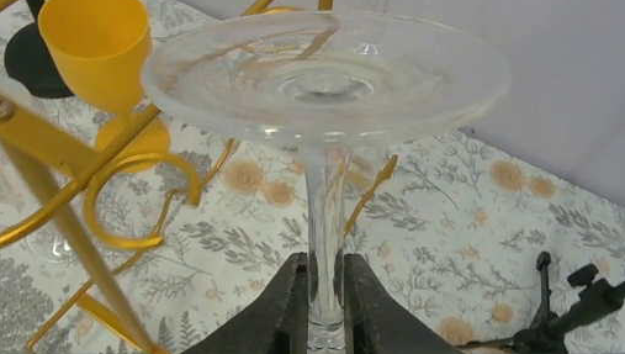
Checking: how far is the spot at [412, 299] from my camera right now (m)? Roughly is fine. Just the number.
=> 0.50
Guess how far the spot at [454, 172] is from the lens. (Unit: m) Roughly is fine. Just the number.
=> 0.59
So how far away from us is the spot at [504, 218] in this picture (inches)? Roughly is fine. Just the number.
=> 22
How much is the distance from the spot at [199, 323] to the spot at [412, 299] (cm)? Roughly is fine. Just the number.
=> 20
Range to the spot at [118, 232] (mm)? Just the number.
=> 510
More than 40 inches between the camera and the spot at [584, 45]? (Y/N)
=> N.
